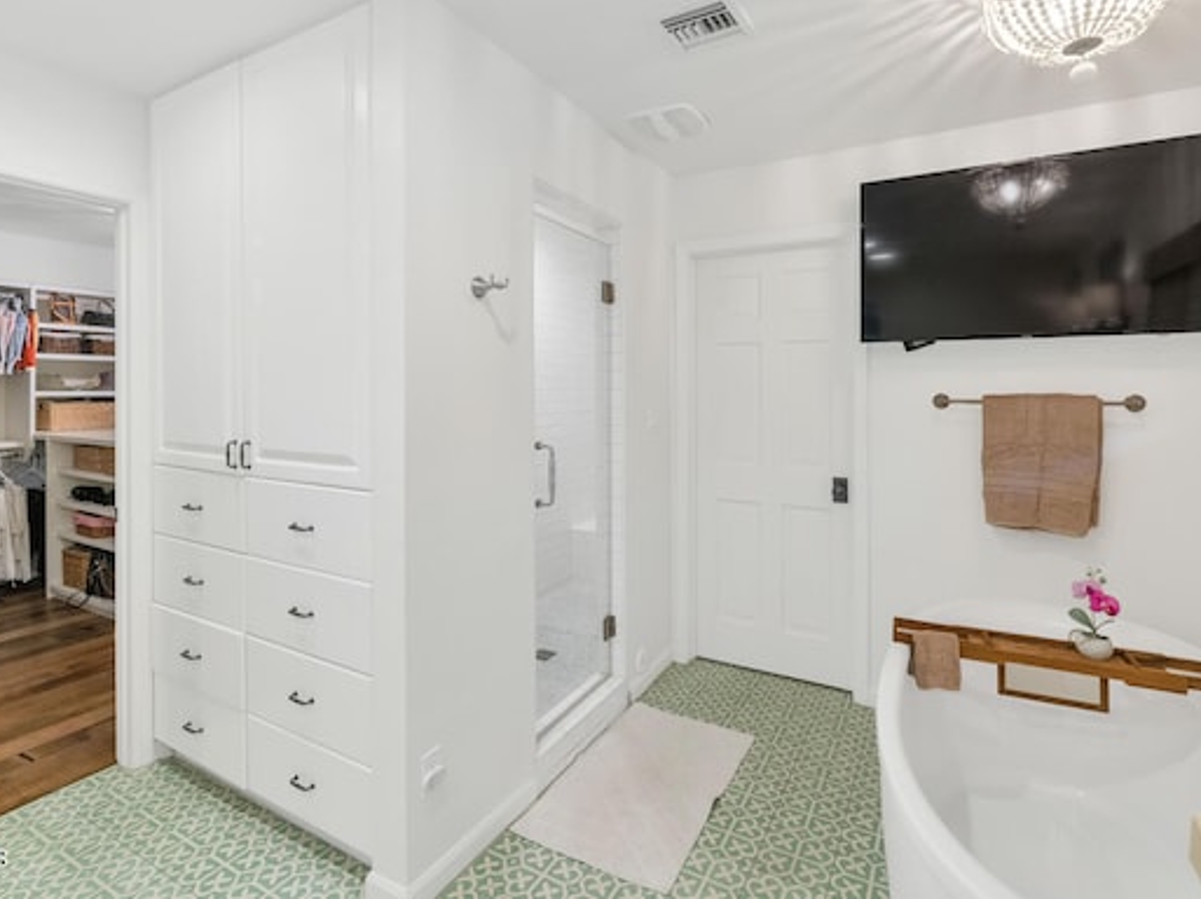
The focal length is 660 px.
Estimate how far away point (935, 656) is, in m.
2.02
